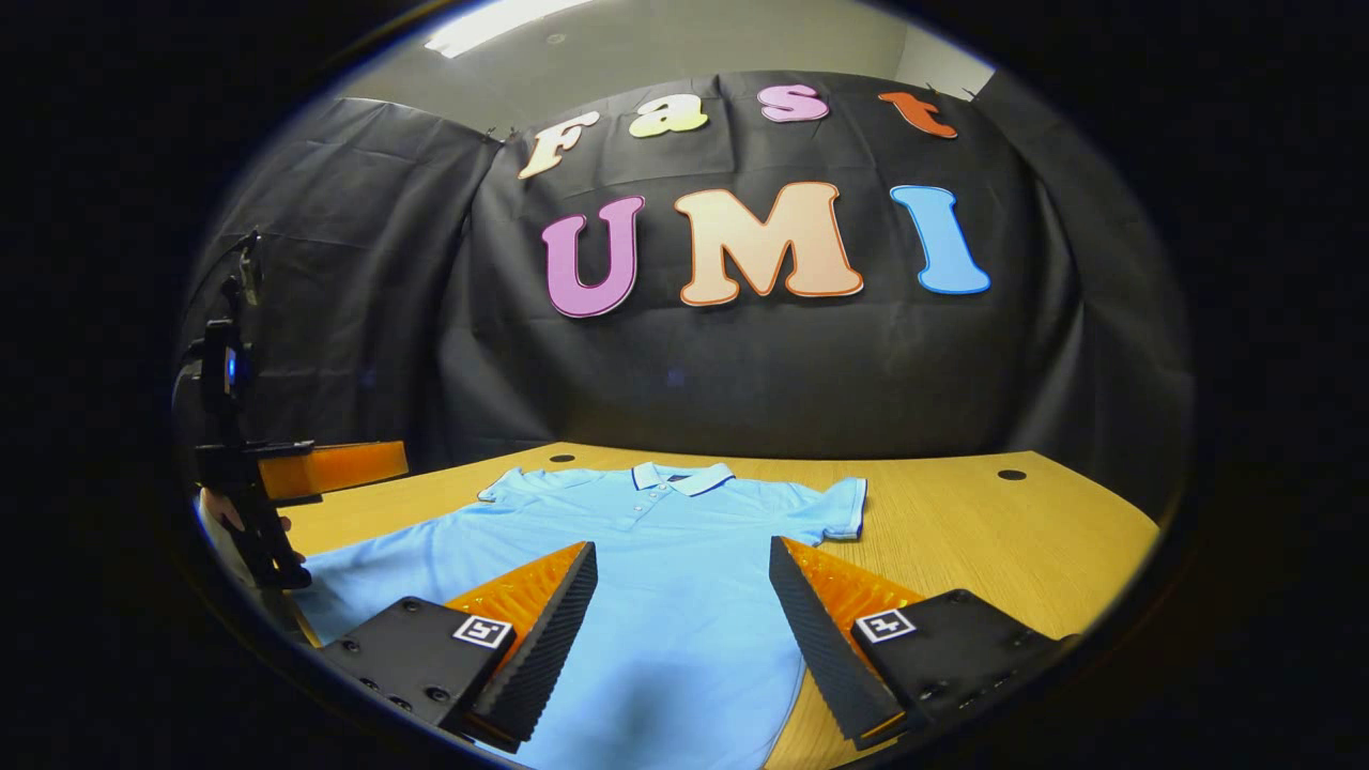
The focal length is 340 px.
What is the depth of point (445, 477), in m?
0.496
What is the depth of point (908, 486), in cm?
39.9
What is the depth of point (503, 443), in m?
0.835
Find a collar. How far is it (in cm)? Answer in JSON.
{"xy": [648, 474], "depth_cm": 52.6}
